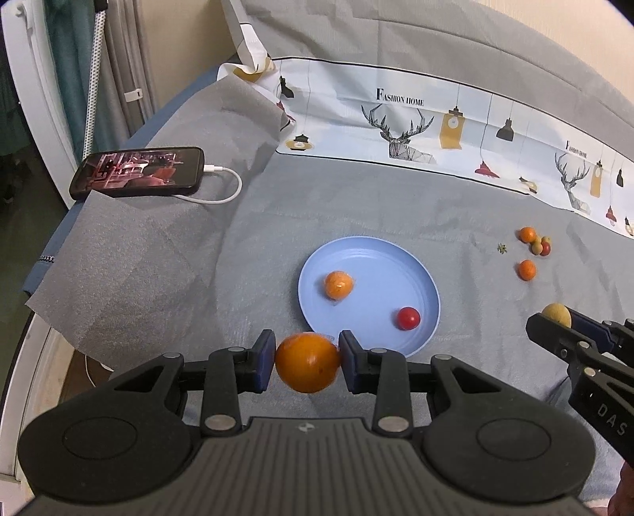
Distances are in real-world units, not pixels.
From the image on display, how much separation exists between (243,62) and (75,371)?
103.6 centimetres

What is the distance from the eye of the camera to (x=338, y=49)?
55.2 centimetres

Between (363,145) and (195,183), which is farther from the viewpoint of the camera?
(363,145)

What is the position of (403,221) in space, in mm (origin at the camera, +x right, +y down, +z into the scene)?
(173, -81, 523)

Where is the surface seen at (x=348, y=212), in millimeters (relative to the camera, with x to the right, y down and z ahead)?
(70, -95, 520)

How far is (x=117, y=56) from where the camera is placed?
542mm

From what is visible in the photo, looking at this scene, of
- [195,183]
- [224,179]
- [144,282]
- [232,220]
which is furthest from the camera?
[232,220]

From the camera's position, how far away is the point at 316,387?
0.414 feet

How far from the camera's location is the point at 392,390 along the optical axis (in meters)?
0.075

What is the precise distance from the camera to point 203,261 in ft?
1.059

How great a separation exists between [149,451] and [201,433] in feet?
0.045

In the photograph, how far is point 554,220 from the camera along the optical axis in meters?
0.576

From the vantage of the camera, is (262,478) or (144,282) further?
(144,282)

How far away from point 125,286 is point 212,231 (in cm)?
14.2

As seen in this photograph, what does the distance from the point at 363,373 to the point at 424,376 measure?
2.2 centimetres

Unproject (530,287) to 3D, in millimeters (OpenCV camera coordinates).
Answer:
(423, 43, 447)

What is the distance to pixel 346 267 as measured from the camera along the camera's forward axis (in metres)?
0.437

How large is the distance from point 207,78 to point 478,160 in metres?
0.706

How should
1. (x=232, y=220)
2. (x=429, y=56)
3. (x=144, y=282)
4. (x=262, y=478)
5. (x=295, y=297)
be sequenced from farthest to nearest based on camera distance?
1. (x=429, y=56)
2. (x=232, y=220)
3. (x=295, y=297)
4. (x=144, y=282)
5. (x=262, y=478)

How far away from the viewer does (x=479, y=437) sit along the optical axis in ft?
0.162

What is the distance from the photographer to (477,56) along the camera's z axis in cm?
51.1

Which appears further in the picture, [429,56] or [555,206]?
[555,206]

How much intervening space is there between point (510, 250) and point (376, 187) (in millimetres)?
312
